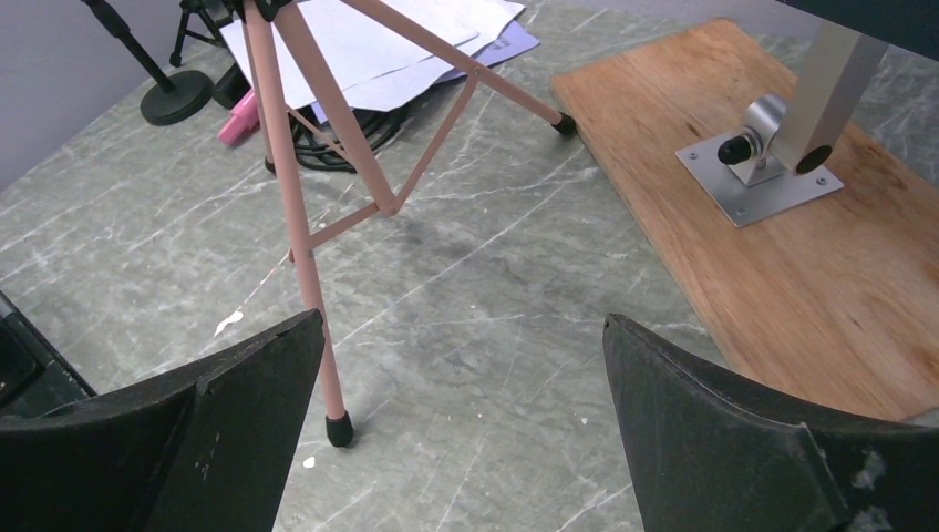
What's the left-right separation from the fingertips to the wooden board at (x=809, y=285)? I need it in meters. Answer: Right: 0.258 m
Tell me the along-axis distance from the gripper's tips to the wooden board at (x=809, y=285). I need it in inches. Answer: 5.6 in
